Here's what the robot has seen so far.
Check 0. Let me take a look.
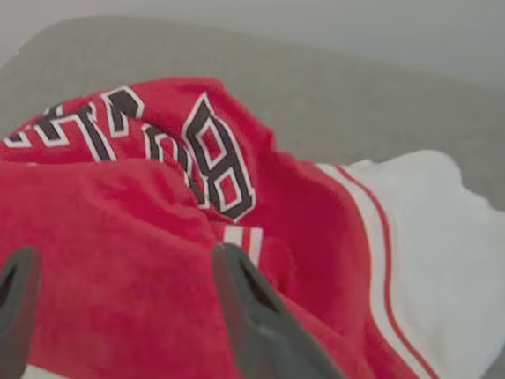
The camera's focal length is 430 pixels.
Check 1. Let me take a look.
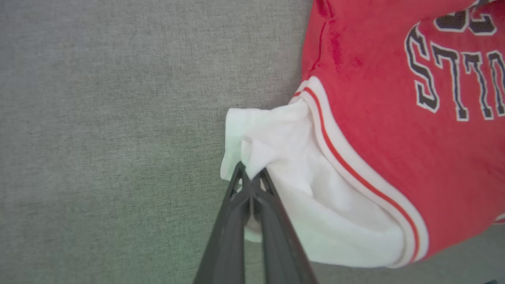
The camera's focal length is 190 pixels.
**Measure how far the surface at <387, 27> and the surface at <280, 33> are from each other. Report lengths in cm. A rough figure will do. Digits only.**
8

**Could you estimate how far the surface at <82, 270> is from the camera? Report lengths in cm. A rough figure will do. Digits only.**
10

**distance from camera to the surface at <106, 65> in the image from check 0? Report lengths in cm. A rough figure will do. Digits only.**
34

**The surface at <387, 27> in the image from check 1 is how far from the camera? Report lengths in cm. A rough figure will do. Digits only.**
13

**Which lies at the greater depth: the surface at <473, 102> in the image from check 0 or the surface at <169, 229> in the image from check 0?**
surface at <473, 102> in the image from check 0

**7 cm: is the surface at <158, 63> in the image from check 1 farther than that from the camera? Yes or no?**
Yes.

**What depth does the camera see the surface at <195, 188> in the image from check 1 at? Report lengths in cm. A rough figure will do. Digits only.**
11

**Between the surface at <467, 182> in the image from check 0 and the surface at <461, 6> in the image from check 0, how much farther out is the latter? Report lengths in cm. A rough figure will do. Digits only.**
17

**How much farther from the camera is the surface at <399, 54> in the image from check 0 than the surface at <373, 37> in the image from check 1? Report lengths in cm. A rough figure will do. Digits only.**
40

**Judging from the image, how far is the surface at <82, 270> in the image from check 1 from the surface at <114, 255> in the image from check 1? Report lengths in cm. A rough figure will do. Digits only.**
2

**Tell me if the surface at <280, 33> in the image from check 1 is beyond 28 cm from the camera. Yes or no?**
No.

